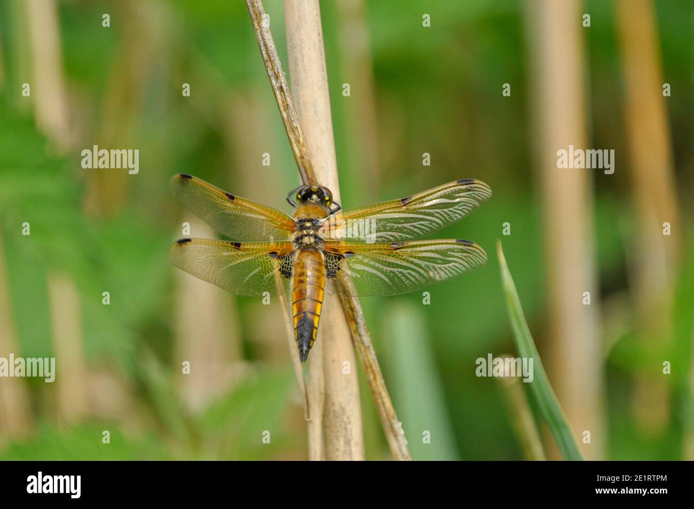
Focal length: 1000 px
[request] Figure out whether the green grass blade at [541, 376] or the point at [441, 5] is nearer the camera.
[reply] The green grass blade at [541, 376] is nearer.
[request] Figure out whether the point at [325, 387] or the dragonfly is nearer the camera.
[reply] The point at [325, 387] is nearer.
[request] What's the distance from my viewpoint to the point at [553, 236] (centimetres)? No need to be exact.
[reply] Somewhere near 35 centimetres.
